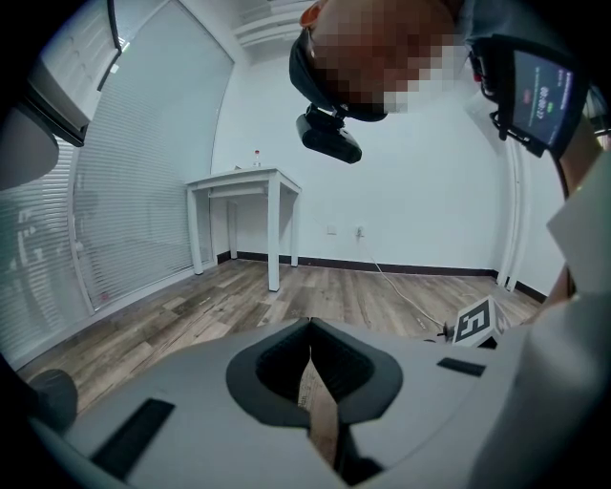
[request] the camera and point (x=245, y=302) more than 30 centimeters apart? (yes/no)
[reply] Yes
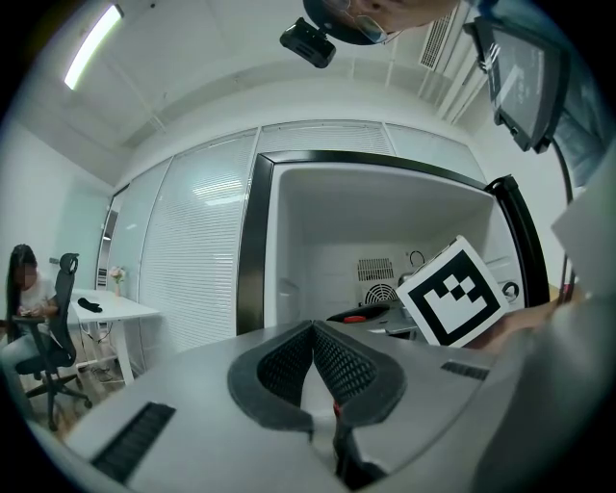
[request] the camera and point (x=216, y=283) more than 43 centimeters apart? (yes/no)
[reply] Yes
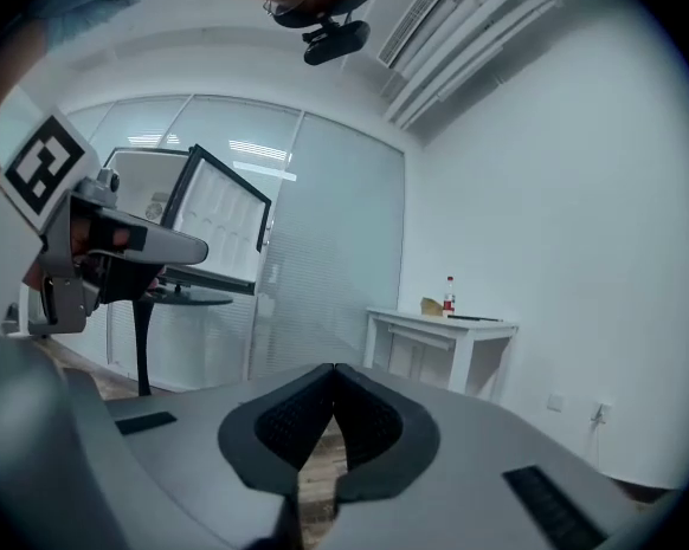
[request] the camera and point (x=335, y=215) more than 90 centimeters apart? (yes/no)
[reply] Yes
